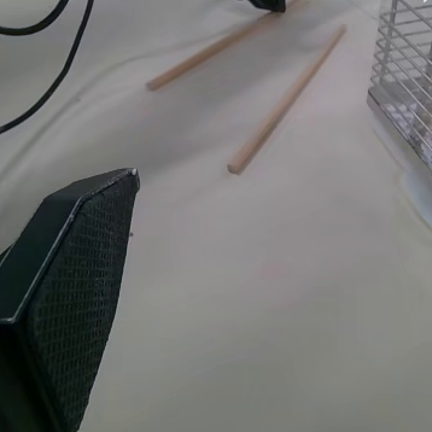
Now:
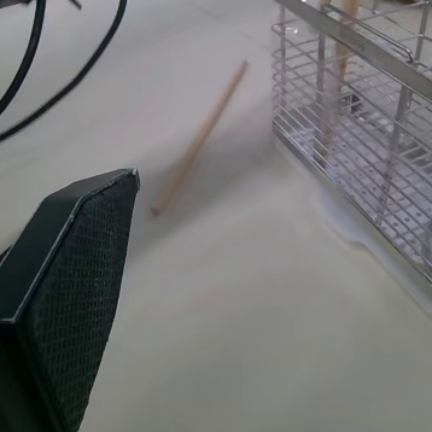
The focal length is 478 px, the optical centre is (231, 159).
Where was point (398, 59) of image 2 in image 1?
out of view
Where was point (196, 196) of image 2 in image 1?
[275, 159]
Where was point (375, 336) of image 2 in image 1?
out of view
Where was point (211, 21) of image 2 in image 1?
out of view
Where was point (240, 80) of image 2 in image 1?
[337, 44]
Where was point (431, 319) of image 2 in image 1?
out of view
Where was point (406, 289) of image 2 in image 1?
out of view
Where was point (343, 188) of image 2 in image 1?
out of view
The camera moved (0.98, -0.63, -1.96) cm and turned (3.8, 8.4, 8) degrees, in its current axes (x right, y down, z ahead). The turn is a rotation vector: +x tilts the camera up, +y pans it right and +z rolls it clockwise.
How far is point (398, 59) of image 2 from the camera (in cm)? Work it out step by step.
In image 1: out of view, so can't triangulate
Depth ≈ 22.1 cm
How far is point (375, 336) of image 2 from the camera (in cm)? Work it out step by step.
In image 1: out of view, so can't triangulate
Depth ≈ 26.2 cm
